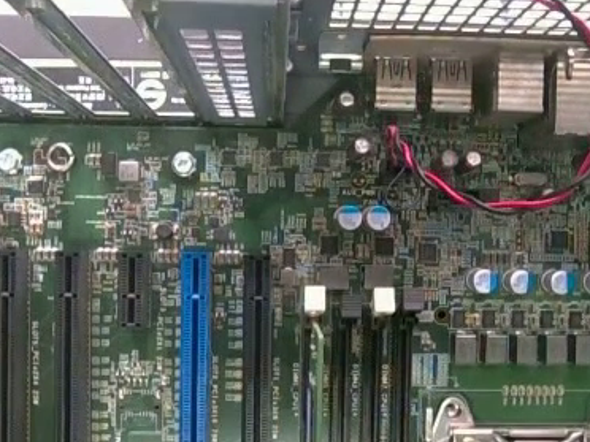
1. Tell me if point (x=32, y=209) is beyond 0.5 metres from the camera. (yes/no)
No.
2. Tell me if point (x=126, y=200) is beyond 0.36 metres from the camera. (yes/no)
No.
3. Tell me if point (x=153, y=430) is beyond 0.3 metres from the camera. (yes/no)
No.
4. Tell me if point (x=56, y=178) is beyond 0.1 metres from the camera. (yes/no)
Yes.
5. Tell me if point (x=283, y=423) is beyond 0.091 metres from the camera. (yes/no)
Yes.
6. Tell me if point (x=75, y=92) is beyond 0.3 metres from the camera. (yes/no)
No.
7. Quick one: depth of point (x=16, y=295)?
0.203 metres.
